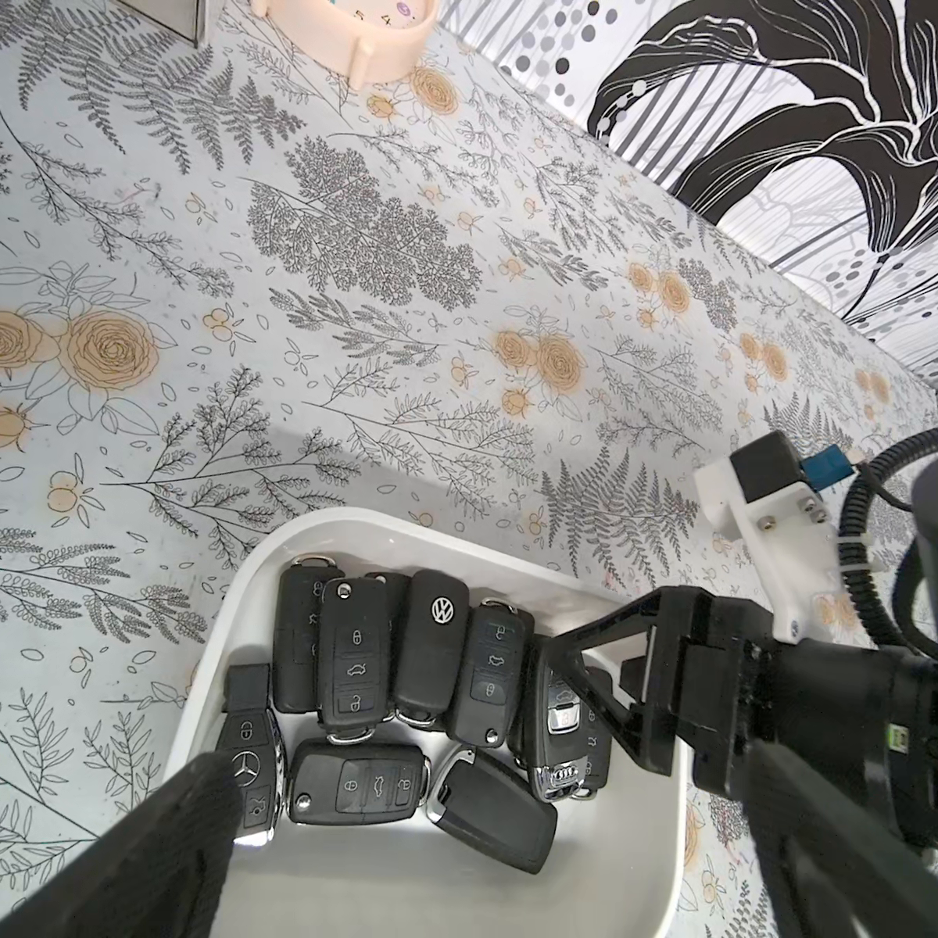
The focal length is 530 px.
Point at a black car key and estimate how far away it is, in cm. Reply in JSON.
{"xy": [366, 783], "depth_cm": 25.3}
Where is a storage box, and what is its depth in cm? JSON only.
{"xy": [387, 881], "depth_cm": 26.5}
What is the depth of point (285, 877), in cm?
24.4
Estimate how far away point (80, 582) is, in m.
0.23
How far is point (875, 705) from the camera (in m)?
0.17
